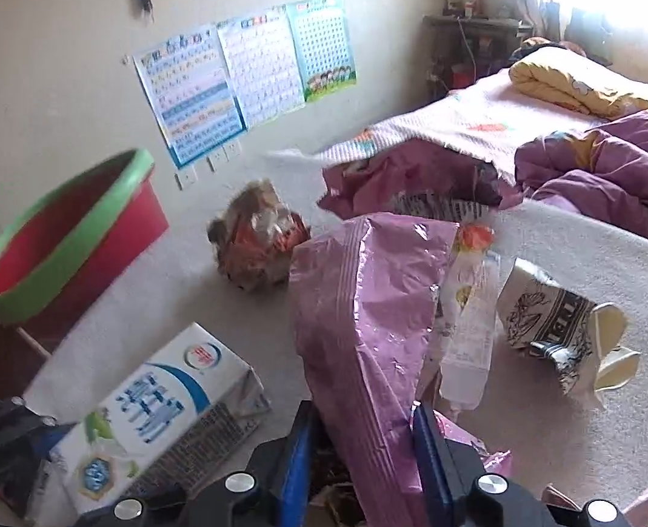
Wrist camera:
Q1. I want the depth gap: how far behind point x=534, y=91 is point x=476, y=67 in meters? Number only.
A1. 1.04

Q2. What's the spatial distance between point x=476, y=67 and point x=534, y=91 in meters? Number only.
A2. 1.28

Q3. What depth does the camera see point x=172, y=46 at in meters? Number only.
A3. 1.30

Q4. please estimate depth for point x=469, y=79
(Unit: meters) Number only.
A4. 2.39

